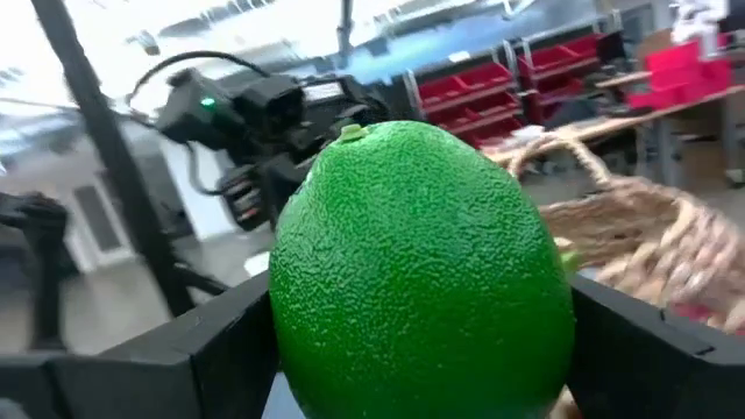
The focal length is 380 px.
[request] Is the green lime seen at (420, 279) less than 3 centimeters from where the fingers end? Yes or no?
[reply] No.
